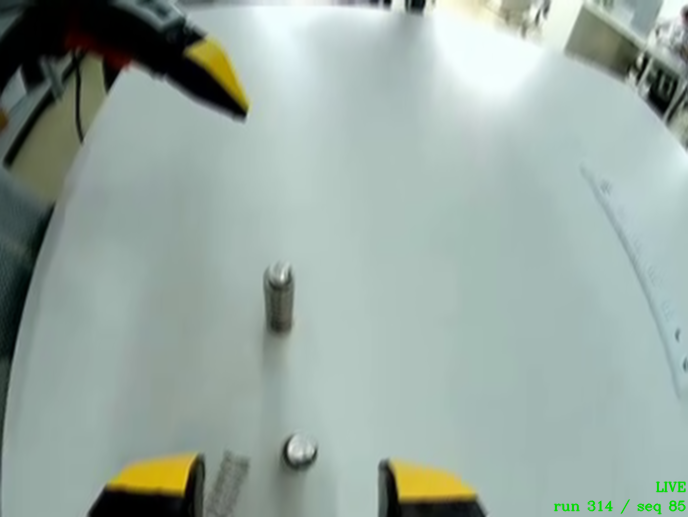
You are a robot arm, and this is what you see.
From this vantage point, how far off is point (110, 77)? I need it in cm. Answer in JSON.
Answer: {"estimate_cm": 81.3}
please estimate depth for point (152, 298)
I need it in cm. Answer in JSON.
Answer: {"estimate_cm": 22.3}
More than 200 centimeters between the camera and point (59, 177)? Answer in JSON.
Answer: {"estimate": false}
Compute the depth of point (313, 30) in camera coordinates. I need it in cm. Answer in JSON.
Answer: {"estimate_cm": 48.5}
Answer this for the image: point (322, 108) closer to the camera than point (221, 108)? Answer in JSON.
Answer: {"estimate": false}
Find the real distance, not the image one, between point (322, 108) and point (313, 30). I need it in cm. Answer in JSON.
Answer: {"estimate_cm": 22.4}
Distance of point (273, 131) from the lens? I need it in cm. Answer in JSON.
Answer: {"estimate_cm": 33.1}
